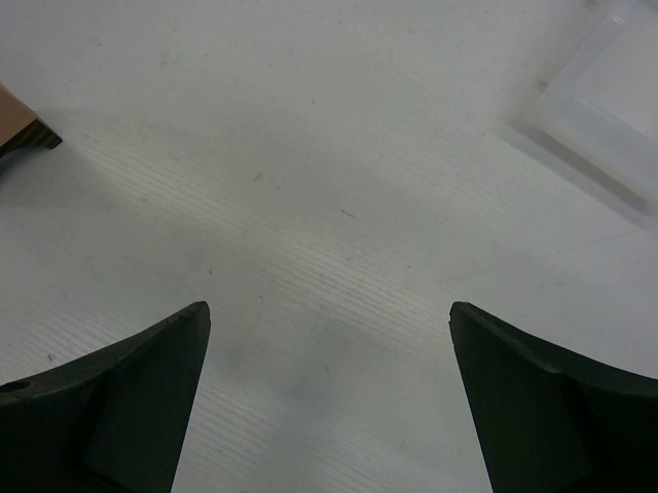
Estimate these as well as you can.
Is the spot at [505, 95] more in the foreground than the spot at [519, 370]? No
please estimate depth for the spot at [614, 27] 22.3cm
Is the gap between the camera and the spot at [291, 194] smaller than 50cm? Yes
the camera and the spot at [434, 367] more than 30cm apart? No
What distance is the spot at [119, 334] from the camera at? 22.7cm
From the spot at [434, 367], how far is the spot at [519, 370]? 15.9cm
